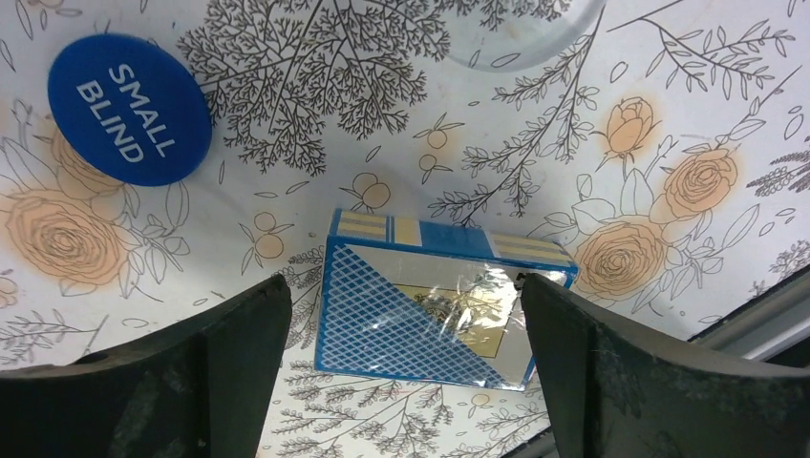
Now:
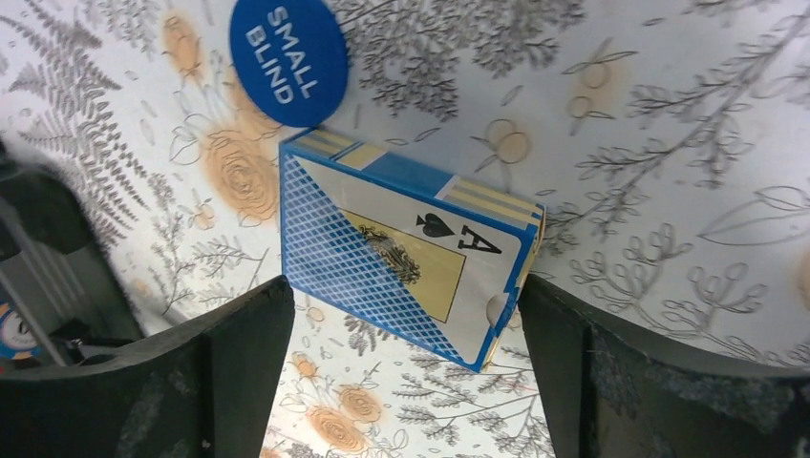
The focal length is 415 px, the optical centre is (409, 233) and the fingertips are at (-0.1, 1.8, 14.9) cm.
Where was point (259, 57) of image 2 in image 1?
[96, 114]
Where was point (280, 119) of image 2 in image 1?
[122, 177]
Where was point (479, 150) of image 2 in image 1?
[347, 198]
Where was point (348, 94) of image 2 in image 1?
[211, 152]
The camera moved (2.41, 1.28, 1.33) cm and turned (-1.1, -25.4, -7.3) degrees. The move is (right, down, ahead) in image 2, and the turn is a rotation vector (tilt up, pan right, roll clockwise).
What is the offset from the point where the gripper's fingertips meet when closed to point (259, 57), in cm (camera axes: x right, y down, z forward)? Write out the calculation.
Match in image 1: (96, 114)
Lens distortion: small
Corrected for the turn = (96, 114) rotated by (1.1, 25.4, 7.3) degrees = (336, 106)
Parallax in x = 336 - 259 = 77 px
Pixels from centre = 336 - 409 = -73 px
Depth = (focal length × move right - pixels from centre × move ahead) / parallax = (415 × 2.41 - (-73) × 1.33) / 77 = (1000.15 - (-97.09)) / 77 = 1097.24 / 77 = 14.2 cm
Right of the camera = (x - centre x) × depth / focal length = (259 - 409) × 14.2 / 415 = -5.1 cm
Down from the camera = (y - centre y) × depth / focal length = (57 - 233) × 14.2 / 415 = -6.0 cm
From the fingertips = (right, down, depth) - fingertips = (-5.1, -6.0, 14.2) - (-0.1, 1.8, 14.9) = (-5.0, -7.8, -0.7) cm
Between the fingers? no
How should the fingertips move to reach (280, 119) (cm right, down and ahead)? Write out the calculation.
Match in image 1: (122, 177)
Lens distortion: small
Corrected for the turn = (122, 177) rotated by (1.1, 25.4, 7.3) degrees = (348, 159)
Parallax in x = 348 - 280 = 68 px
Pixels from centre = 348 - 409 = -61 px
Depth = (focal length × move right - pixels from centre × move ahead) / parallax = (415 × 2.41 - (-61) × 1.33) / 68 = (1000.15 - (-81.13)) / 68 = 1081.28 / 68 = 15.9 cm
Right of the camera = (x - centre x) × depth / focal length = (280 - 409) × 15.9 / 415 = -4.9 cm
Down from the camera = (y - centre y) × depth / focal length = (119 - 233) × 15.9 / 415 = -4.4 cm
From the fingertips = (right, down, depth) - fingertips = (-4.9, -4.4, 15.9) - (-0.1, 1.8, 14.9) = (-4.8, -6.2, 1.0) cm
Between the fingers? no
